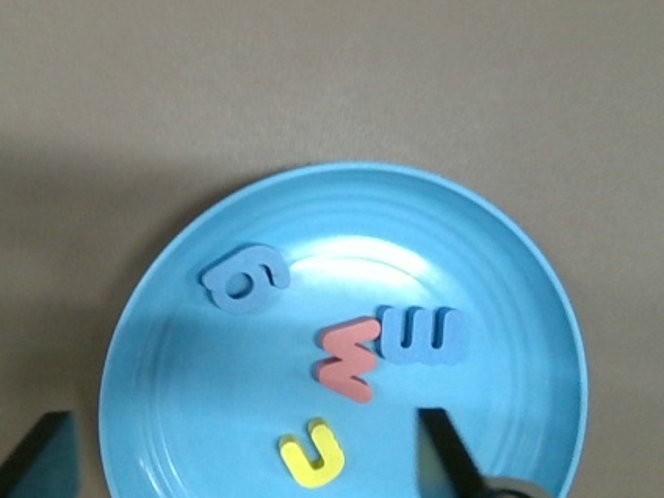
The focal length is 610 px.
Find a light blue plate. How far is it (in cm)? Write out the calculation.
Location: (205, 384)
Endpoints: (105, 368), (584, 368)
Apparent size = 584 - 105 = 479 px
Physical size ≈ 19.6 cm
Depth = focal length · physical size / apparent size = 610 · 19.6 / 479 = 25.0 cm
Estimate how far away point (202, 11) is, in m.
0.252
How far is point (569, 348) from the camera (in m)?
0.257
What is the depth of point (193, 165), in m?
0.253
